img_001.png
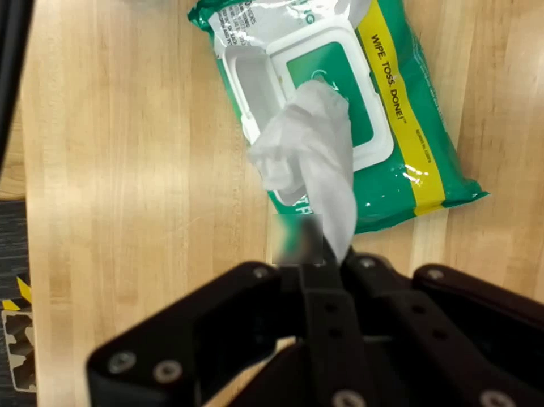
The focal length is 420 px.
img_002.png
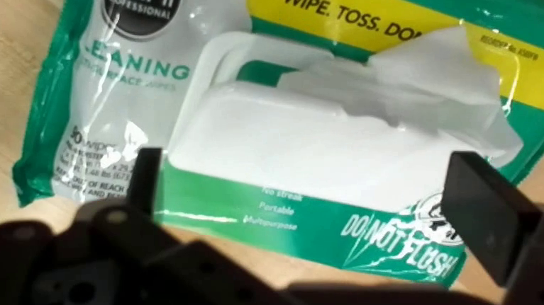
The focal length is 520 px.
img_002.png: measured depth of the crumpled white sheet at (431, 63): 0.20 meters.
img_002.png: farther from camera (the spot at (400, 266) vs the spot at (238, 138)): The spot at (400, 266).
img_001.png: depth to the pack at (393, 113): 0.32 meters.
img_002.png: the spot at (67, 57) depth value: 0.19 meters.
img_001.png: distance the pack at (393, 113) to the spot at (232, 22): 0.14 meters.
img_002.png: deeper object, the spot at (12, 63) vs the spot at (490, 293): The spot at (490, 293).
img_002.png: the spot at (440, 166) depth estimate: 0.22 meters.
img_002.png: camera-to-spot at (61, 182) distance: 0.21 meters.
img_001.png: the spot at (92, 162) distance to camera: 0.42 meters.
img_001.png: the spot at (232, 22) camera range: 0.32 meters.
